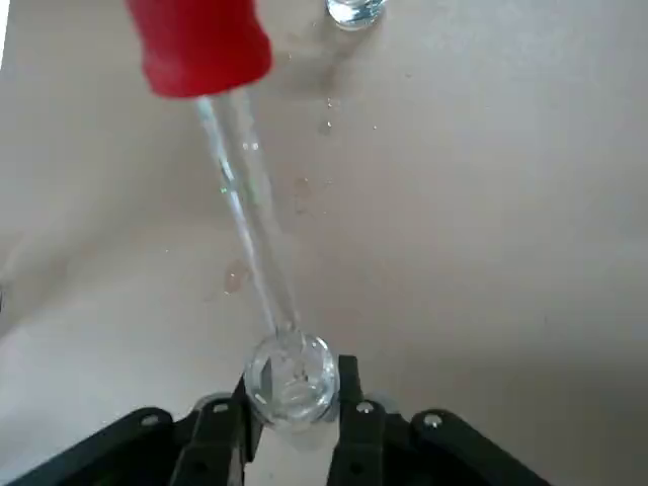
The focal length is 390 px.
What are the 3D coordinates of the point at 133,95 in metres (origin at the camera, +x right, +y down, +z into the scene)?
(-0.197, -0.156, 0.398)

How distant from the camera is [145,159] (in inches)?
15.16

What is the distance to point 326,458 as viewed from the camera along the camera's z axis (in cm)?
31.7

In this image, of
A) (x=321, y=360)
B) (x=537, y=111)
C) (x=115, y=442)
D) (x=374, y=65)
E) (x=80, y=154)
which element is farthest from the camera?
(x=80, y=154)

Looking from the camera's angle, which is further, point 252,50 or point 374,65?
point 374,65

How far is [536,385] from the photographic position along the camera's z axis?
29.9cm

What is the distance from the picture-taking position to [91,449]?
3.60 inches

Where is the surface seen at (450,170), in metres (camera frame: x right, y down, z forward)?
(0.105, -0.066, 0.333)

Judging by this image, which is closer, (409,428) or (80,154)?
(409,428)

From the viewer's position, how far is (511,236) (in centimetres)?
31.7

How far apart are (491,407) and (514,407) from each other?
1.7cm

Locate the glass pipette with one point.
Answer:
[248,203]

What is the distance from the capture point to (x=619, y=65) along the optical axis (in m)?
0.322

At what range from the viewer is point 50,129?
41.0 cm

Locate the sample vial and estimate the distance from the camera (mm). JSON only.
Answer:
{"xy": [292, 385], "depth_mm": 128}

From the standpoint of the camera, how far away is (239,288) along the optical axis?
35.0cm

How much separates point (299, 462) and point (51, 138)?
1.326 ft

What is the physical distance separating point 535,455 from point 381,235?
20.4 cm

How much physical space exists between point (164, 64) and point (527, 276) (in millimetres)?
303
